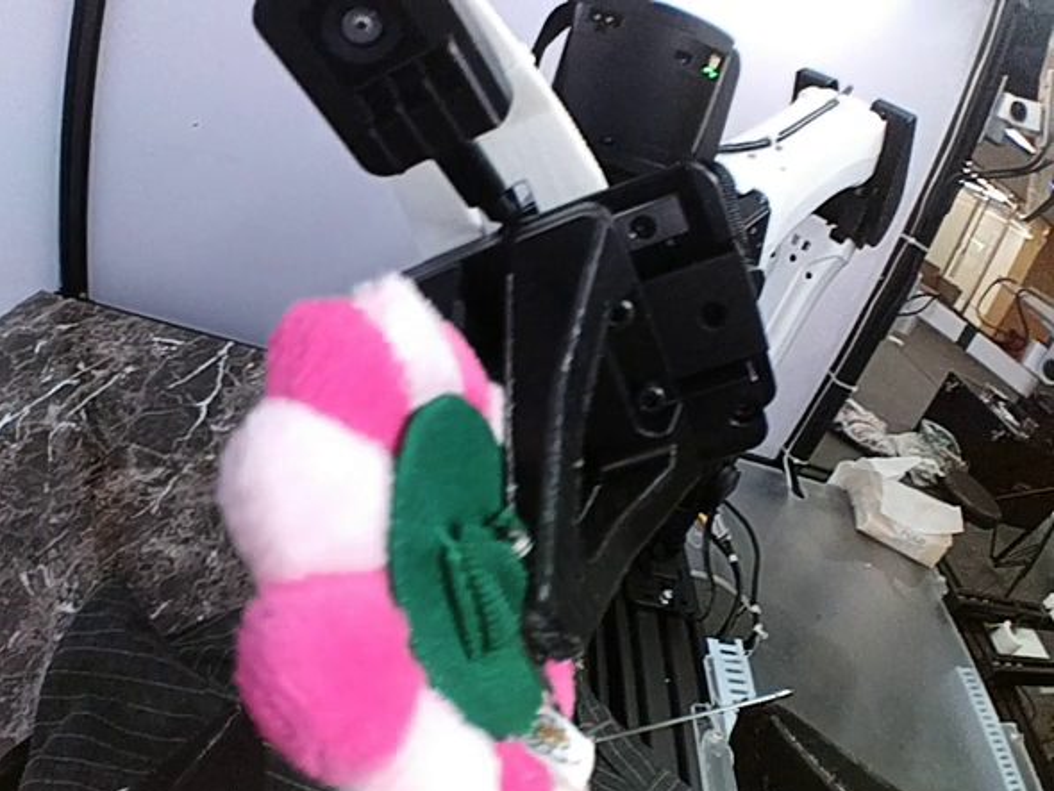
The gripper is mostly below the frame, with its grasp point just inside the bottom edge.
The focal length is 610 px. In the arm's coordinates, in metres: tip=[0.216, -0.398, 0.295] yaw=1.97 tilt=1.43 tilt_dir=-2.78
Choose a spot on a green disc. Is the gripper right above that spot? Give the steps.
Green disc: at (456, 554)
Where the gripper would land: (489, 750)
Offset right in the image ≈ -0.015 m
Offset up in the image ≈ -0.005 m, after correcting for the viewing angle (in raw pixels, the point is above the landing spot)
Image right, in the arm's axes = (cos(yaw), sin(yaw)) = (cos(1.97), sin(1.97)) = (-0.389, 0.921)
Image up, in the arm's axes = (-sin(yaw), cos(yaw)) = (-0.921, -0.389)
Move = offset right × image right + offset up × image up = -0.015 × (-0.389, 0.921) + (-0.005) × (-0.921, -0.389) = (0.010, -0.012) m
Goal = tip + move = (0.216, -0.398) + (0.010, -0.012) = (0.226, -0.410) m
Length of the move = √(0.010² + (-0.012)²) = 0.016 m
Lined up (within 0.02 m)? 0.016 < 0.02, so yes
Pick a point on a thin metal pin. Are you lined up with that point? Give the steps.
Thin metal pin: at (699, 716)
Where the gripper would land: (489, 750)
Offset right in the image ≈ 0.245 m
Offset up in the image ≈ 0.187 m
Image right, in the arm's axes = (cos(yaw), sin(yaw)) = (cos(1.97), sin(1.97)) = (-0.389, 0.921)
Image up, in the arm's axes = (-sin(yaw), cos(yaw)) = (-0.921, -0.389)
Move = offset right × image right + offset up × image up = 0.245 × (-0.389, 0.921) + 0.187 × (-0.921, -0.389) = (-0.268, 0.153) m
Goal = tip + move = (0.216, -0.398) + (-0.268, 0.153) = (-0.052, -0.245) m
Length of the move = √((-0.268)² + 0.153²) = 0.309 m
Lined up (within 0.02 m)? 0.309 ≥ 0.02, so no
